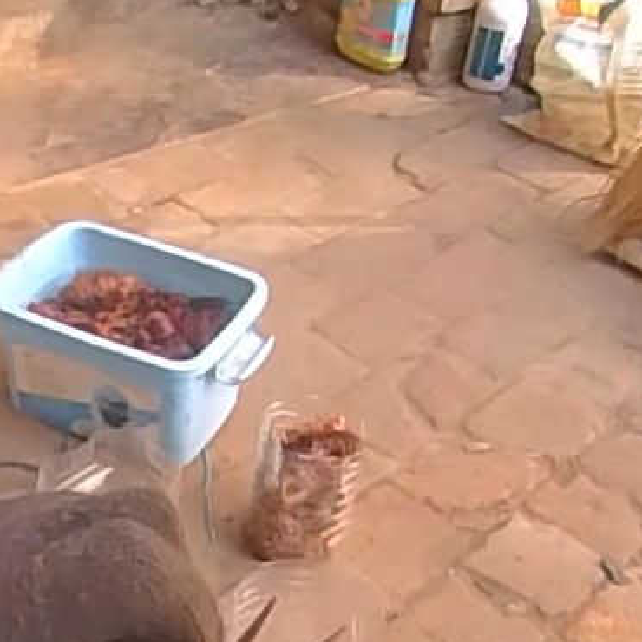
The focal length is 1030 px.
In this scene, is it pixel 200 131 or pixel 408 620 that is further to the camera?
pixel 200 131

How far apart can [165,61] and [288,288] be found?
2.208 ft

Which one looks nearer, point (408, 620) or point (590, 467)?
point (408, 620)

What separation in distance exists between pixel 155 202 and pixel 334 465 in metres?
0.701

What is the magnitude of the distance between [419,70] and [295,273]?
0.675m

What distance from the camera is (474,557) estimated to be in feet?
3.308

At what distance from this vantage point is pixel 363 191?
1.561 meters

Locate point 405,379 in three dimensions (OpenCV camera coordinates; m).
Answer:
(0.097, 0.068, 1.217)

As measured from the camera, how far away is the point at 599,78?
1604 mm

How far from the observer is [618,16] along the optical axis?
5.206ft

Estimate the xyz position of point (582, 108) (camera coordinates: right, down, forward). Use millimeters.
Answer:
(406, -333, 1662)

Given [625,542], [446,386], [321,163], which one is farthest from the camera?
[321,163]

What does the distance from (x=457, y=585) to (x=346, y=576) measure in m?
0.105

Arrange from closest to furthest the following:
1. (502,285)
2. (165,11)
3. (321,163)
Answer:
(502,285) < (321,163) < (165,11)

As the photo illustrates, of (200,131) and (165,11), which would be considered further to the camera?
(165,11)

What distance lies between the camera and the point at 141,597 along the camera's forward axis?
0.738 ft

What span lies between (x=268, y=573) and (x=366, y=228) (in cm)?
78.6

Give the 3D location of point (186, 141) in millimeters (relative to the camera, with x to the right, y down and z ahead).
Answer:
(-218, -290, 1647)

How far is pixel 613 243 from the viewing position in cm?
144.6

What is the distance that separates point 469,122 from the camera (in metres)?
1.783

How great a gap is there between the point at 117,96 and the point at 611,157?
822 millimetres

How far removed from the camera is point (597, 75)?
1605 mm

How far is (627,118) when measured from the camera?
161.9cm
